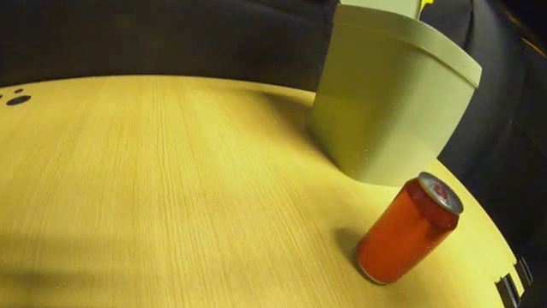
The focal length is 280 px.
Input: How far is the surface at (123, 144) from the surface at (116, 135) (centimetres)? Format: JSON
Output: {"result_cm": 2.7}
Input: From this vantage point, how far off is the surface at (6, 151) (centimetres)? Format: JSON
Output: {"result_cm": 22.2}
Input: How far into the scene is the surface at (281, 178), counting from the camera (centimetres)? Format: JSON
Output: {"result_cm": 32.9}
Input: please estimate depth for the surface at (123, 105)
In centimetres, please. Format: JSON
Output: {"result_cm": 39.5}
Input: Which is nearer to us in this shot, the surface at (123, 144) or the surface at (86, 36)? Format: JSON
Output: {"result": "surface at (123, 144)"}
